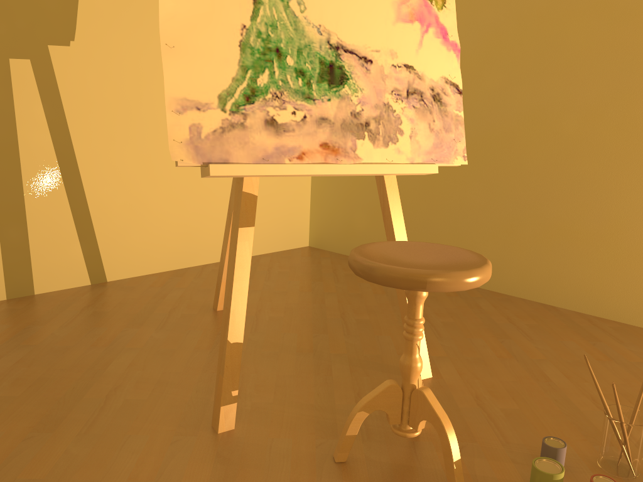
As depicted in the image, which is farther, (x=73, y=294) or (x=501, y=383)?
(x=73, y=294)

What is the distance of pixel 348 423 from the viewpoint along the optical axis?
4.68ft

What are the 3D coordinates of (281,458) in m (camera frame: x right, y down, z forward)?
(-0.10, 0.57, 1.45)

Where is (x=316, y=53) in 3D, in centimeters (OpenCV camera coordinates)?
(-1, -55, 165)

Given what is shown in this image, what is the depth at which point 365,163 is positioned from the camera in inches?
67.8

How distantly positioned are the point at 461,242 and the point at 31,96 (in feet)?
7.55

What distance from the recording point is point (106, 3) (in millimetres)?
2696

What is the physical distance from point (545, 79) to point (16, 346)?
262cm

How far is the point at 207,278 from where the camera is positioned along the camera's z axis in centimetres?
307

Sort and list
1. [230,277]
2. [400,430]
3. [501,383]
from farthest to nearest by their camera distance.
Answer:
[501,383], [230,277], [400,430]

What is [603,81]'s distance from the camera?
2558 mm

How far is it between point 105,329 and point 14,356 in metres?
0.37

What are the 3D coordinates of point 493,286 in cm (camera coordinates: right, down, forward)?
(94, 25, 306)

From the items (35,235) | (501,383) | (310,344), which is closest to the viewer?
(501,383)

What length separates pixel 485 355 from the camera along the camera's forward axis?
217cm

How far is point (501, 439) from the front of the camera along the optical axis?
158 cm

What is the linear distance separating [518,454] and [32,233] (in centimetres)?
229

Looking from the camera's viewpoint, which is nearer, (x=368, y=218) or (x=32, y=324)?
(x=32, y=324)

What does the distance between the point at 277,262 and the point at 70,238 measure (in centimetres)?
123

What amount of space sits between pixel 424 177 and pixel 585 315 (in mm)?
1157

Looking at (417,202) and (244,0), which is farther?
(417,202)

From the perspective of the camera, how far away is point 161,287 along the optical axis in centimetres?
288

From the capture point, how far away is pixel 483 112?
298cm
